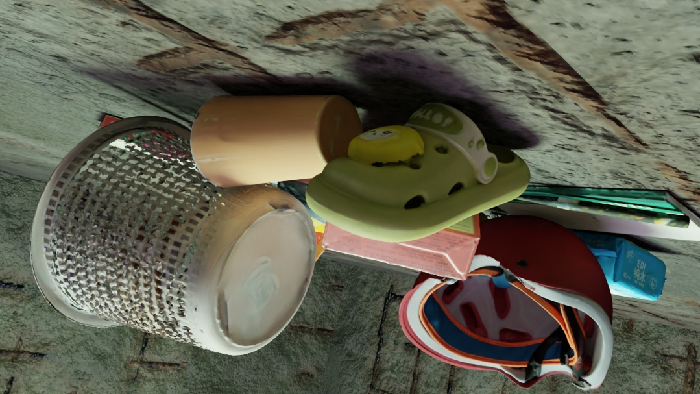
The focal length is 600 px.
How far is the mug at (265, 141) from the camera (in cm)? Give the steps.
Edges: (191, 133), (362, 131)
True size parallel to the image plane ≈ 13.5 cm
Size in pixels = √((362 − 191)² + (133 − 131)²) = 171 px
Distance from the camera = focal length × true size ÷ size in pixels = 600 × 13.5 ÷ 171 = 47.4 cm
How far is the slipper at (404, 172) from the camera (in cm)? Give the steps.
Edges: (326, 221), (501, 148)
True size parallel to the image plane ≈ 13.4 cm
Size in pixels = √((501 − 326)² + (221 − 148)²) = 190 px
Distance from the camera = focal length × true size ÷ size in pixels = 600 × 13.4 ÷ 190 = 42.3 cm
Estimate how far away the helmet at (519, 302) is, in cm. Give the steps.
Edges: (399, 309), (613, 309)
True size parallel to the image plane ≈ 24.7 cm
Size in pixels = 613 − 399 = 214 px
Distance from the camera = focal length × true size ÷ size in pixels = 600 × 24.7 ÷ 214 = 69.3 cm
